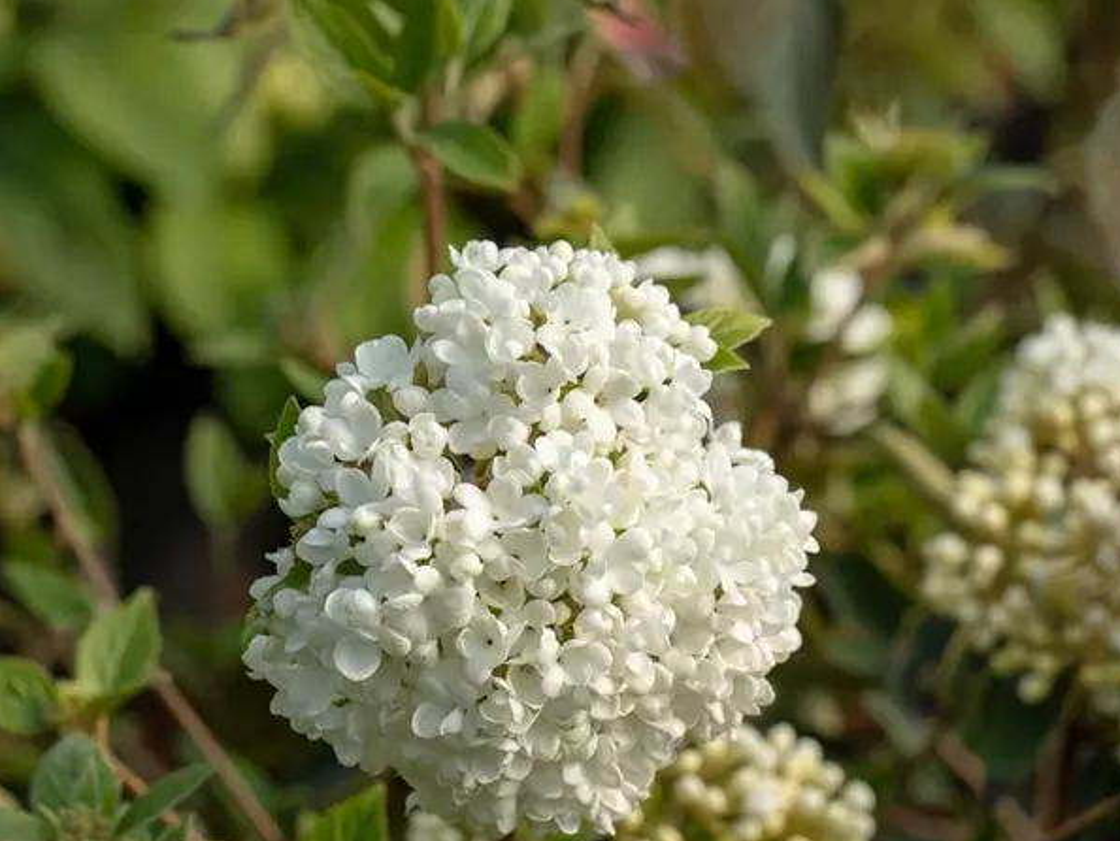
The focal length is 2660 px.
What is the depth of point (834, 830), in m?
0.46
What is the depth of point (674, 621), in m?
0.36
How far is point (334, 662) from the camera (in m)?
0.35
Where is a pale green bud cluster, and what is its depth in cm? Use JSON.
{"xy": [745, 840], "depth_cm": 45.2}
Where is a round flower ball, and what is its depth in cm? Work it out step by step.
Position in the image: (528, 547)
Edge pixels: (461, 819), (602, 253)
Apparent span = sqrt((602 - 461)^2 + (819 - 253)^2) = 583 px
Physical span ≈ 7.9 cm
Depth = focal length * physical span / apparent span = 2660 * 7.9 / 583 = 36.0 cm
